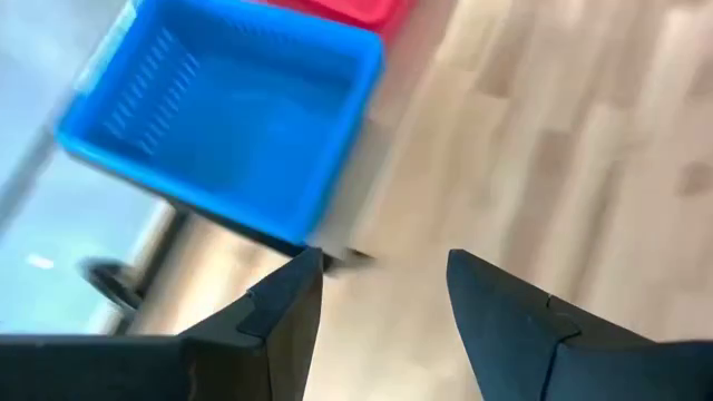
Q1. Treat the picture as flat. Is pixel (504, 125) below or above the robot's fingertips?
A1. above

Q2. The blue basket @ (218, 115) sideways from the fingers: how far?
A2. left 11.4 cm

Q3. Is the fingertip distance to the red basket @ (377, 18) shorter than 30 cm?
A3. yes

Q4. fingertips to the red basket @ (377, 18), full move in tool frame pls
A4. right 0.3 cm, then up 9.6 cm, then forward 21.7 cm

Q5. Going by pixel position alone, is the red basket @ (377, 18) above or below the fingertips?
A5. above

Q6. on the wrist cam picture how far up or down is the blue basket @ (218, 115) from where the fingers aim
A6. up 2.6 cm

